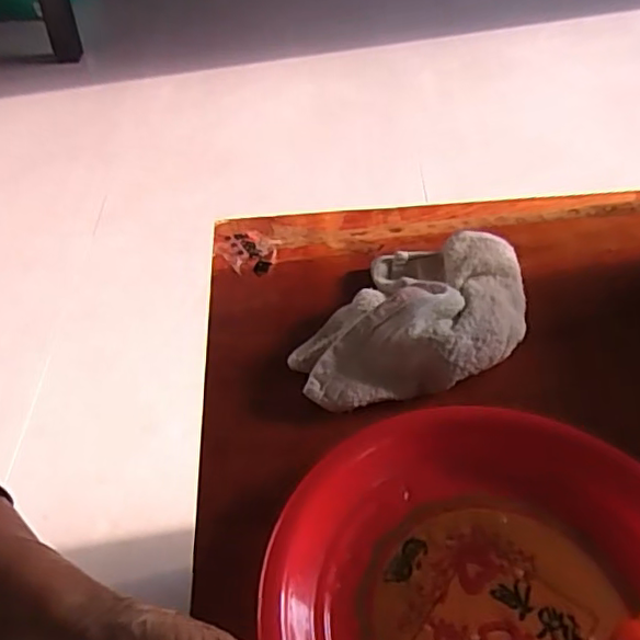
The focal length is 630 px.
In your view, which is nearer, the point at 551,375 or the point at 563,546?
the point at 563,546

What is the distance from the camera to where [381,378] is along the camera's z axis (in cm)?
46.7

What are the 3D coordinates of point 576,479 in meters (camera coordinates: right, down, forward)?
(0.157, 0.099, 0.414)

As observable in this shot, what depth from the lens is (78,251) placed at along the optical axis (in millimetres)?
1404

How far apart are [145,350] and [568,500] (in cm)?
102.4

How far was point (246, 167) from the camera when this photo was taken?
154.0cm

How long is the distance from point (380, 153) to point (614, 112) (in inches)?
24.09

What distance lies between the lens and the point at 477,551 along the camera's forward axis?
395 millimetres

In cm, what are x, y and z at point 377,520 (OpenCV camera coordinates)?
(3.5, 12.6, 40.7)

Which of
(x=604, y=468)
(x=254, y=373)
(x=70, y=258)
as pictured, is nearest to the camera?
(x=604, y=468)

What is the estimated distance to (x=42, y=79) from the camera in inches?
76.23

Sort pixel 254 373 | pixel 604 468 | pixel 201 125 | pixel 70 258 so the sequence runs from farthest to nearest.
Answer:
1. pixel 201 125
2. pixel 70 258
3. pixel 254 373
4. pixel 604 468

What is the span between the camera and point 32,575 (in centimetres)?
29.2

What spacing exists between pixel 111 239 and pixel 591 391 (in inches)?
46.07

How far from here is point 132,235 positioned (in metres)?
1.41

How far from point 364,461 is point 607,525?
14.6 centimetres

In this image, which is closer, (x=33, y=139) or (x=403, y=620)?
(x=403, y=620)

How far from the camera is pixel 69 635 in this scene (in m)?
0.27

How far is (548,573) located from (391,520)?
92 mm

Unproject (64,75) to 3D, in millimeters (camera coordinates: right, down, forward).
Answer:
(-805, -770, 1916)

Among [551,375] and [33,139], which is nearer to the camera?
[551,375]

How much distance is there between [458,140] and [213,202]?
30.44 inches

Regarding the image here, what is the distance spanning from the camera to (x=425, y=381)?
0.47 metres
